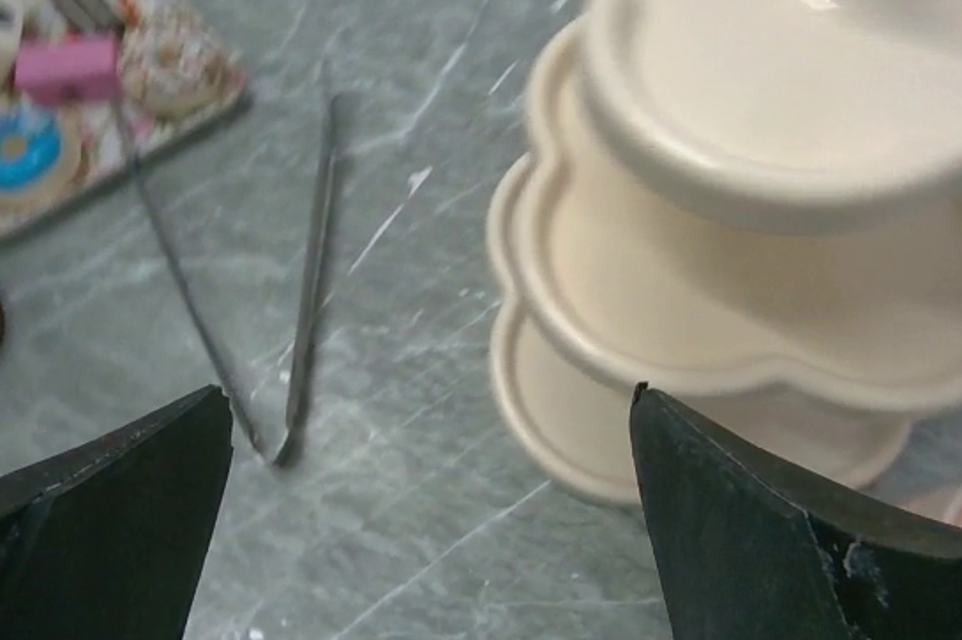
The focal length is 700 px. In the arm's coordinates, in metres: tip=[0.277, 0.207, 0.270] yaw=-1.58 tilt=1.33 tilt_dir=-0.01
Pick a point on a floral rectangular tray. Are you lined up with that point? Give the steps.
Floral rectangular tray: at (180, 78)
Going straight down, the gripper lands at: (461, 554)
Error right in the image ≈ -0.187 m
Error up in the image ≈ 0.299 m
Image right, in the arm's axes = (cos(yaw), sin(yaw)) = (cos(-1.58), sin(-1.58)) = (-0.009, -1.000)
Image up, in the arm's axes = (-sin(yaw), cos(yaw)) = (1.000, -0.009)
Move = error right × image right + error up × image up = -0.187 × (-0.009, -1.000) + 0.299 × (1.000, -0.009) = (0.301, 0.184) m
New position = tip + move = (0.277, 0.207) + (0.301, 0.184) = (0.578, 0.391) m
Length of the move = √(0.301² + 0.184²) = 0.353 m
Lined up (within 0.02 m)? 0.353 ≥ 0.02, so no
